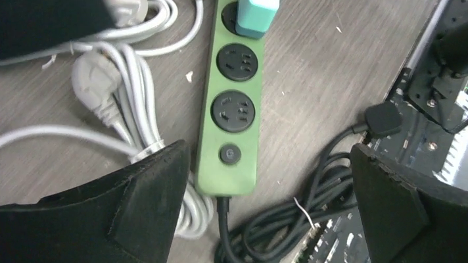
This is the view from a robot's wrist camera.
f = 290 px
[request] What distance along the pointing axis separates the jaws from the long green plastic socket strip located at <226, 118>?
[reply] around 6.0 centimetres
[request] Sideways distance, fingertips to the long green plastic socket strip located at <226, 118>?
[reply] 3.5 centimetres left
